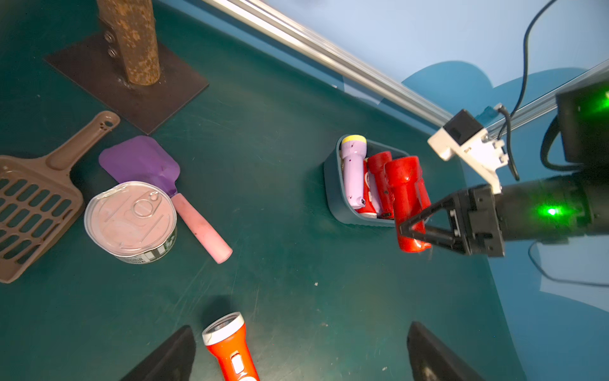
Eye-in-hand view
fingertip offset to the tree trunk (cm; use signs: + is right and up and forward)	[-20.5, +13.7, +25.2]
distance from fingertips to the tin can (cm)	21.7
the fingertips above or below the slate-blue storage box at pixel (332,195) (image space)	below
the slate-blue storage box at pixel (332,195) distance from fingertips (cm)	29.4
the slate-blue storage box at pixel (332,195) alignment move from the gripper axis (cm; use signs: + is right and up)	[+5.7, -7.2]
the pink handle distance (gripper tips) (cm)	22.7
